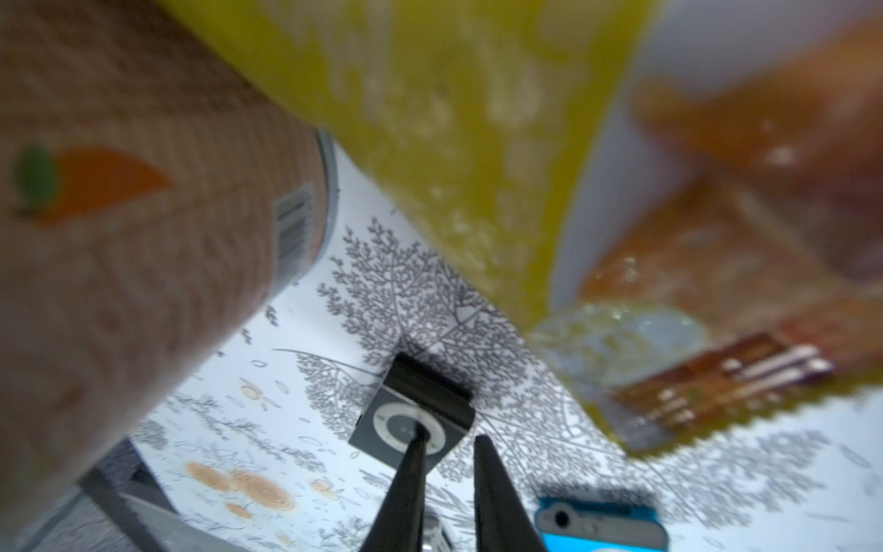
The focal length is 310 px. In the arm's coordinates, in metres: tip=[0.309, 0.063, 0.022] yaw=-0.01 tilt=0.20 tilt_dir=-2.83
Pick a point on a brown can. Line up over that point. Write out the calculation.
Brown can: at (167, 198)
Going straight down, the gripper lands at: (446, 449)
Offset right in the image: about -0.031 m
Offset up in the image: about 0.080 m
Image right, in the arm's axes = (cos(yaw), sin(yaw)) = (cos(-0.01), sin(-0.01)) = (1.000, -0.010)
Image up, in the arm's axes = (-sin(yaw), cos(yaw)) = (0.010, 1.000)
Move = offset right * image right + offset up * image up = -0.031 * (1.000, -0.010) + 0.080 * (0.010, 1.000) = (-0.030, 0.080) m
New position = tip + move = (0.309, 0.063) + (-0.030, 0.080) = (0.279, 0.143) m
Length of the move = sqrt((-0.030)^2 + 0.080^2) = 0.085 m
Lined up before moving (within 0.02 m)? 0.085 >= 0.02, so no
